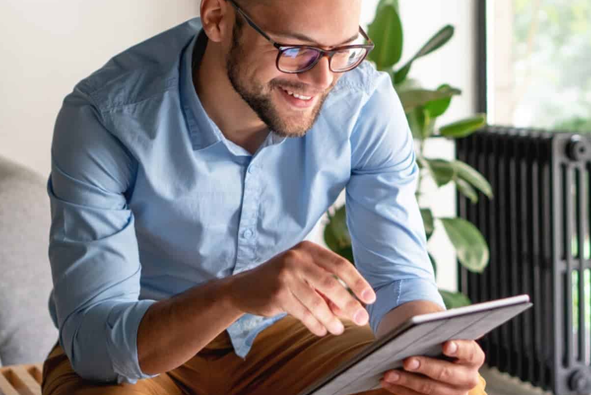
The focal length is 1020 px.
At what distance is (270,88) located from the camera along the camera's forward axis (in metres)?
1.49

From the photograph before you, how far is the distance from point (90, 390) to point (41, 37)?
221cm

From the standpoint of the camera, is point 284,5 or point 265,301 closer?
point 265,301

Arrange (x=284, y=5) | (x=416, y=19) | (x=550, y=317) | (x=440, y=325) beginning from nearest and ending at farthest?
1. (x=440, y=325)
2. (x=284, y=5)
3. (x=550, y=317)
4. (x=416, y=19)

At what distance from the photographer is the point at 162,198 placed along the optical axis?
1559 mm

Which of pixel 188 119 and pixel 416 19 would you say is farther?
pixel 416 19

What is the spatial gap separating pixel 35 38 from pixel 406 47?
1233 millimetres

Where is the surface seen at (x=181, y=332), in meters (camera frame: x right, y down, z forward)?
(-0.15, 0.17, 1.34)

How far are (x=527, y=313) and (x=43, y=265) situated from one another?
1.37m

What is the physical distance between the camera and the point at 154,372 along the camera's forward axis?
4.56 ft

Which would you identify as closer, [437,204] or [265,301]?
[265,301]

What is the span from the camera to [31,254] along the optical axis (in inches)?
93.4

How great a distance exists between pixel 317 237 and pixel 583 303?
939 millimetres

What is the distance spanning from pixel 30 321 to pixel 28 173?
353 millimetres

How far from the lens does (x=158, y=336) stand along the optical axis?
1347 millimetres

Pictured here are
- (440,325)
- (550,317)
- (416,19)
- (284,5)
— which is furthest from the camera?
(416,19)

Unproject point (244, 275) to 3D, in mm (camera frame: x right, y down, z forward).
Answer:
(-63, 97, 1276)

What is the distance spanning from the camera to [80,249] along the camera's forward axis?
1.45 metres

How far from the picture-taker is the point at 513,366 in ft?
9.97

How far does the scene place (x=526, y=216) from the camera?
290 centimetres

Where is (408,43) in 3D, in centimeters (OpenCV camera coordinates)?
(37, -51, 335)

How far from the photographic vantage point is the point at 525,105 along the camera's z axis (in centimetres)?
351

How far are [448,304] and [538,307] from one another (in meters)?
0.26
